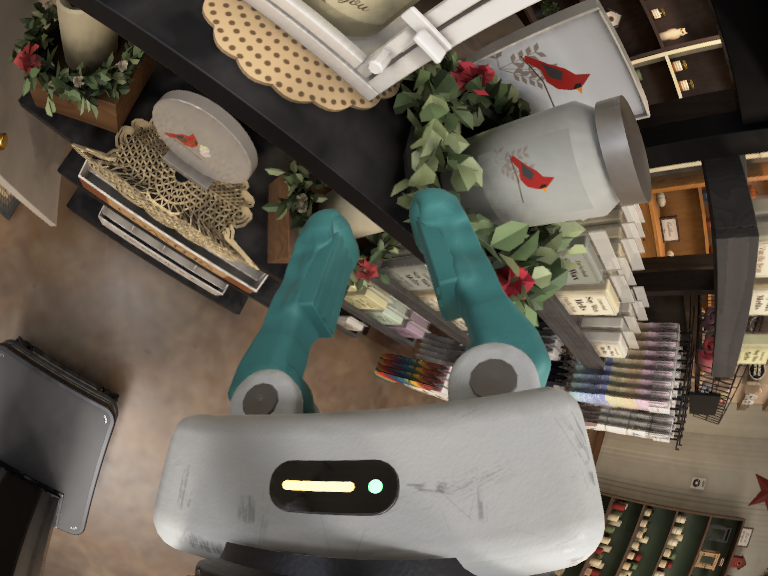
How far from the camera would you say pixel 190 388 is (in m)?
1.033

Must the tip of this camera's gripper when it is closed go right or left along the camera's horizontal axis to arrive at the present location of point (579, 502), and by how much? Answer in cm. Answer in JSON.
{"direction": "right", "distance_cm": 2.4}

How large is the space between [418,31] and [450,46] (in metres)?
0.019

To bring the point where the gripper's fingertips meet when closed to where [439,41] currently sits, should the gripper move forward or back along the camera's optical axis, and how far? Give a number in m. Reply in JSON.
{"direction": "forward", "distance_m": 0.030}

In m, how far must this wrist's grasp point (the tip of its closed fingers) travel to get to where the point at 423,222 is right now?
0.023

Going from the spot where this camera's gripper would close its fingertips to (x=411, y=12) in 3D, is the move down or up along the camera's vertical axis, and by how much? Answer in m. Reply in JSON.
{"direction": "up", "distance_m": 0.116}

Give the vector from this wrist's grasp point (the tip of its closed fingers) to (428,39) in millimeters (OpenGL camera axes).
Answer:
(23, 103, -26)

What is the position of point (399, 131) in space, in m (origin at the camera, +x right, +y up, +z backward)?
(0.011, 0.112, -0.239)

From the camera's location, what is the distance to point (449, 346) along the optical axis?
1302 millimetres

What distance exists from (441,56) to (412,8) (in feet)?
0.098

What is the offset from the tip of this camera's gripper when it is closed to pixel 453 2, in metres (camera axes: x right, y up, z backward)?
(0.034, 0.118, -0.011)

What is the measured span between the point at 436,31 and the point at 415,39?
0.015 meters

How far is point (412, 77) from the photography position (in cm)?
22.1

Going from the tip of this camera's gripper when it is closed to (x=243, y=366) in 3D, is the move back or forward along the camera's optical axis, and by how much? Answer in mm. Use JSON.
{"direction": "back", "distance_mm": 37}

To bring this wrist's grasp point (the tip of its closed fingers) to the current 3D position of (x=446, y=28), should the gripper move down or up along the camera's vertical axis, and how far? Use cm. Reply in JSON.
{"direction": "up", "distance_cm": 11.3}

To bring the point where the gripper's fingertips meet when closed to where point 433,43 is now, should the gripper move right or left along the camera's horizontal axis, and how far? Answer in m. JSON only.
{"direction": "right", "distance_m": 0.025}

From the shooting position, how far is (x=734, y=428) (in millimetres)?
2062

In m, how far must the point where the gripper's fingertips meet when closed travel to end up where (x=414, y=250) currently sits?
0.142

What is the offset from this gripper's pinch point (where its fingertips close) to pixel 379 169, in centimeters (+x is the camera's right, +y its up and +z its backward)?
(-0.3, 5.7, -10.6)

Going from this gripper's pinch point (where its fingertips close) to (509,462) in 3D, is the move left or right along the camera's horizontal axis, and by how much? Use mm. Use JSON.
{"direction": "right", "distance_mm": 16}
